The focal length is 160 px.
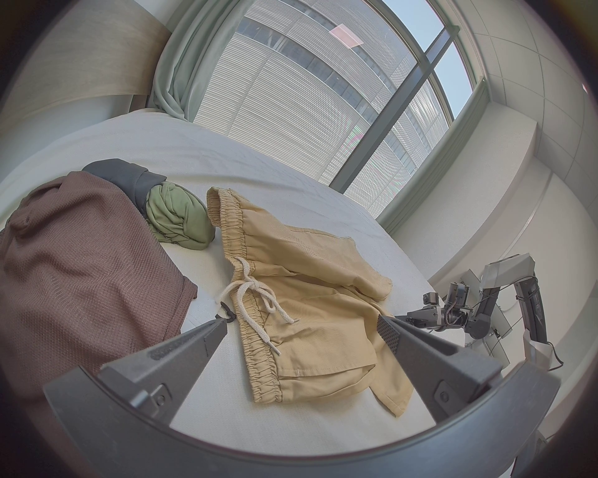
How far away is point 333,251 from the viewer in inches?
16.64

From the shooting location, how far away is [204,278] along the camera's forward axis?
193 millimetres

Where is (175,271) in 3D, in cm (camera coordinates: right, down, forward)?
(-13.8, 3.6, 15.1)

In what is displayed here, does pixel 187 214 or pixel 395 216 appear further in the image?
pixel 395 216

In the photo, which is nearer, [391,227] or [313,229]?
[313,229]

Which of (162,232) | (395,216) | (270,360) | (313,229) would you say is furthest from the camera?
(395,216)

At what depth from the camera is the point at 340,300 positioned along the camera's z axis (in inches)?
10.06

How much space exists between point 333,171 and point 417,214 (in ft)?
4.03

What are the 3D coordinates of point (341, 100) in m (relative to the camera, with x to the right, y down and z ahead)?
(0.338, -1.081, 0.985)

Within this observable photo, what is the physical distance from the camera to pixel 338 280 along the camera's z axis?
0.839ft

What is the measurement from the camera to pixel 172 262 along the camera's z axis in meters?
0.16

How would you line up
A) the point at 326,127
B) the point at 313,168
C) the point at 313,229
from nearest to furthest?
the point at 313,229
the point at 326,127
the point at 313,168

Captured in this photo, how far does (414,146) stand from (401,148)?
0.22 meters

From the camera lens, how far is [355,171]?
4.427 feet

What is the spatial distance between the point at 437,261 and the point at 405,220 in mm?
644

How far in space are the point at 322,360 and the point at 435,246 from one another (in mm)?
2063

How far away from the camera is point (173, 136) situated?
43.7 centimetres

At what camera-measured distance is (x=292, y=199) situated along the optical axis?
57.6 centimetres

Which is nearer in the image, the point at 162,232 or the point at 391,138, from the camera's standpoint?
the point at 162,232

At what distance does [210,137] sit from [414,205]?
83.21 inches

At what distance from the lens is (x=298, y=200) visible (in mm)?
604

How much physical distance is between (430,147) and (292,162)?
161.9 cm

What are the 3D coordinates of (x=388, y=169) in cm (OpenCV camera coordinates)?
(92.8, -72.3, 145.0)
